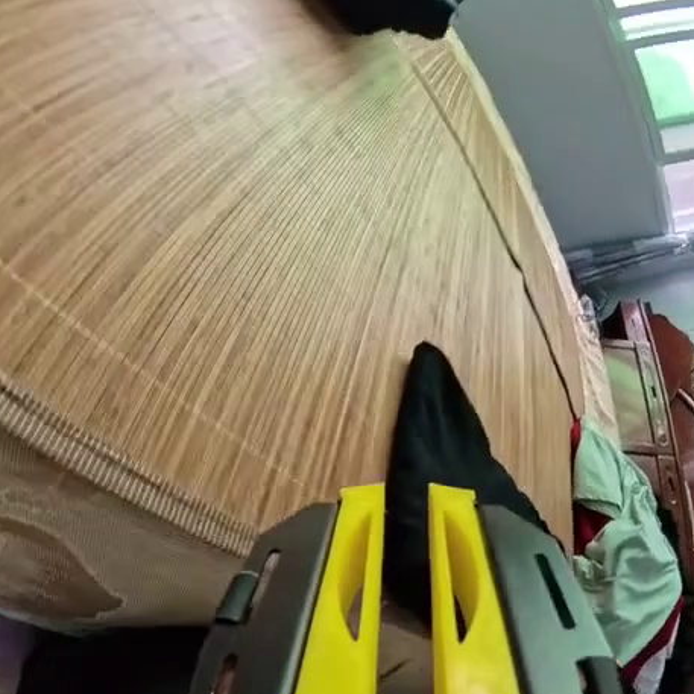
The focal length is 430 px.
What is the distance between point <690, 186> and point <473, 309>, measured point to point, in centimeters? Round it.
236cm.
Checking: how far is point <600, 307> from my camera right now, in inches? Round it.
76in.
